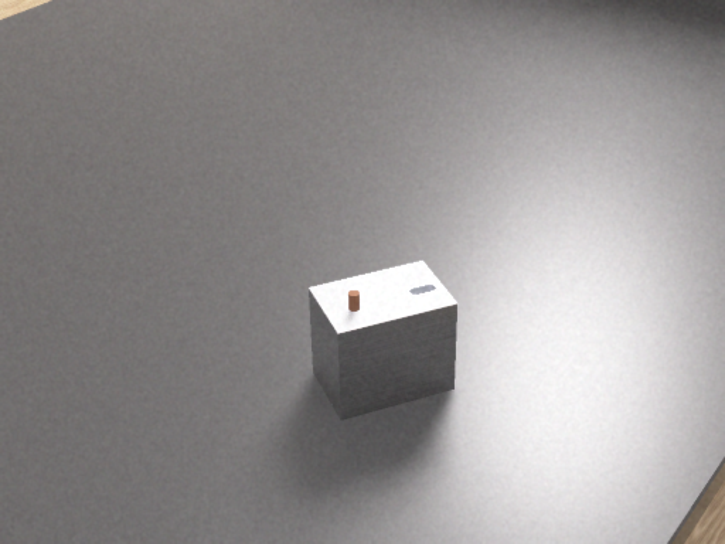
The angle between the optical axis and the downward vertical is 56°.
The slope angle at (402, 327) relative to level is 90°.
